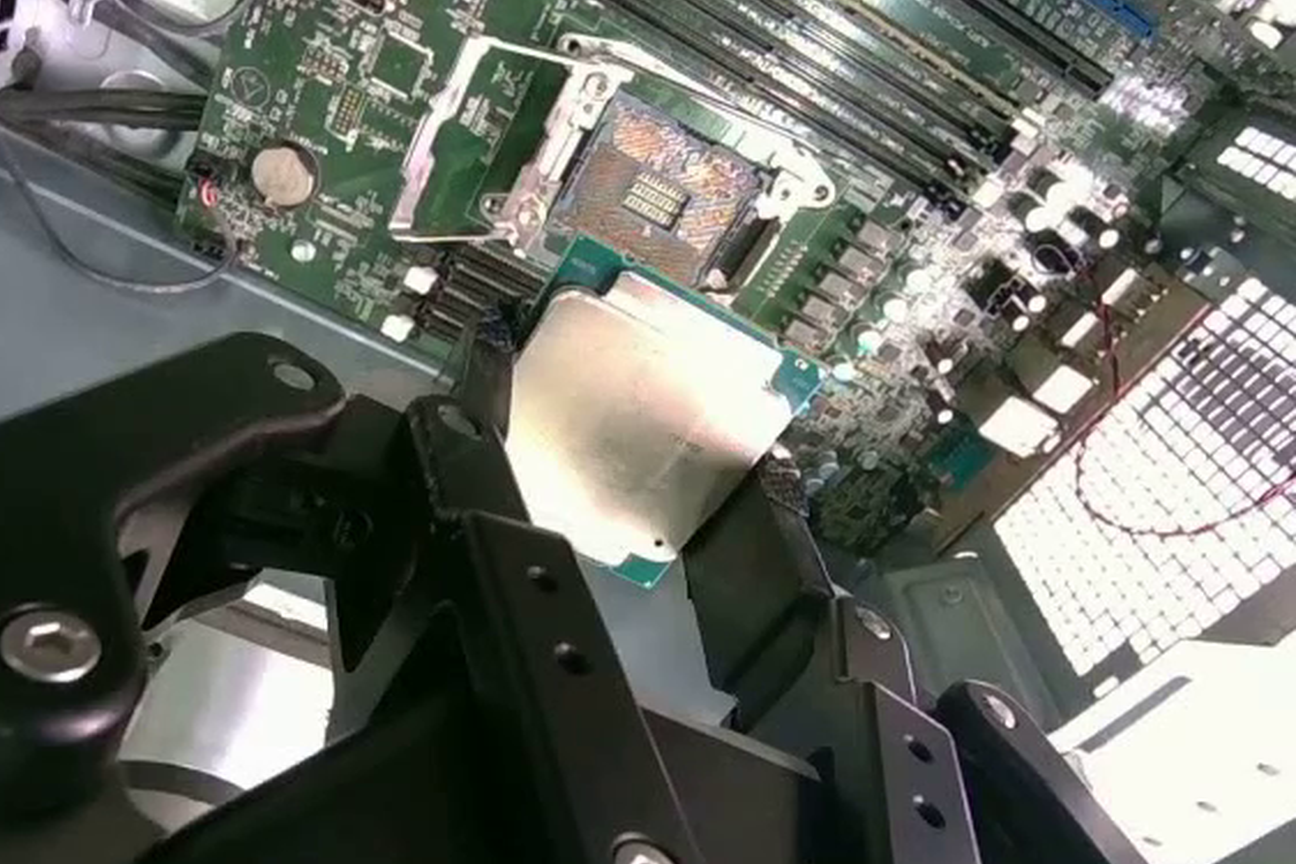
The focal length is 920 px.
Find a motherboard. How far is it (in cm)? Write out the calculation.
Pixel: (898, 153)
Opposite edges: (201, 244), (1163, 244)
Span in pixels = 1163 − 201 = 962 px
True span ≈ 32.4 cm
Distance from the camera = focal length × true span ÷ span in pixels = 920 × 32.4 ÷ 962 = 31.0 cm
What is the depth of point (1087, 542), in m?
0.292
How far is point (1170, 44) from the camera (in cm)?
26.9
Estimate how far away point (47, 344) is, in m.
0.250
